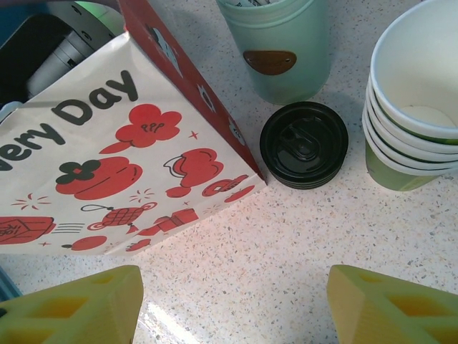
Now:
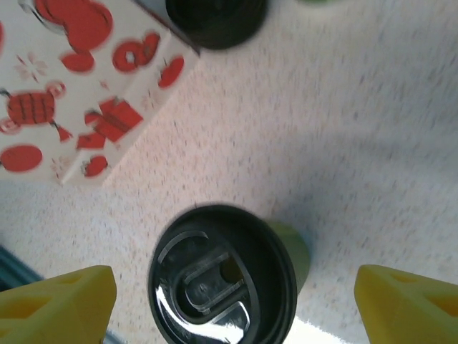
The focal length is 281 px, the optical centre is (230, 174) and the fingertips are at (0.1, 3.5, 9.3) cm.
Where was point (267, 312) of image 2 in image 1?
out of view
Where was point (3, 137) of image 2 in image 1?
[87, 232]
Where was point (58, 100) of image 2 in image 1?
[145, 212]
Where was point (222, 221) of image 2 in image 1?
out of view
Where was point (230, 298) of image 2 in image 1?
out of view
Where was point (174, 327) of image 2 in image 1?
out of view
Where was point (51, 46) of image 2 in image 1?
[165, 185]
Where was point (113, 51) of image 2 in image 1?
[208, 186]
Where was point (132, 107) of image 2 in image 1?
[195, 212]
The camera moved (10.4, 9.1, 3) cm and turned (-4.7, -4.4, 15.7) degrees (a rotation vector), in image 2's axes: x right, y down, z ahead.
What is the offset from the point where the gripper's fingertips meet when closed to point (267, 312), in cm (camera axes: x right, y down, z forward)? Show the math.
Same point in image 1: out of view, so can't triangulate
Estimated depth ~ 12.8 cm
Right of the camera = (x - centre x) * depth / focal length = (267 - 230) * 12.8 / 281 = 1.7 cm
Down from the camera = (y - centre y) * depth / focal length = (312 - 174) * 12.8 / 281 = 6.3 cm
From the fingertips = (right, down, depth) - fingertips = (1.7, 6.3, 12.8) - (0.1, 3.5, 9.3) = (1.6, 2.8, 3.5) cm
Is that point where the fingertips would close? no
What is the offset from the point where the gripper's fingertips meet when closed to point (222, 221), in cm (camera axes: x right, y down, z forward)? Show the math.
Same point in image 1: out of view, so can't triangulate
Estimated depth ~ 14.7 cm
Right of the camera = (x - centre x) * depth / focal length = (222 - 230) * 14.7 / 281 = -0.4 cm
Down from the camera = (y - centre y) * depth / focal length = (221 - 174) * 14.7 / 281 = 2.5 cm
From the fingertips = (right, down, depth) - fingertips = (-0.4, 2.5, 14.7) - (0.1, 3.5, 9.3) = (-0.5, -1.0, 5.4) cm
Is that point where the fingertips would close? no
